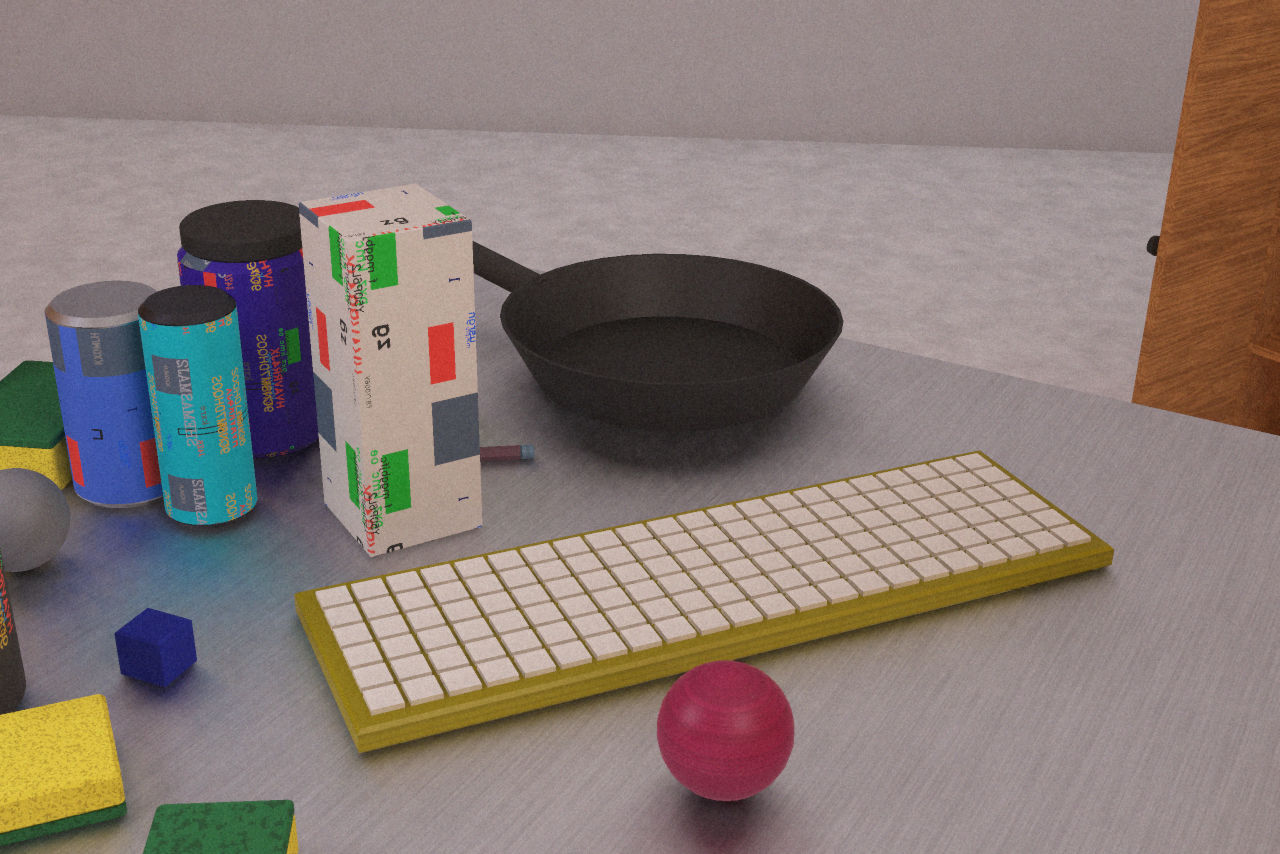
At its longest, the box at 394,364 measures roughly 201 mm.
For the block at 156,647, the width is 41 mm.
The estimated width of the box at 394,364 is 96 mm.
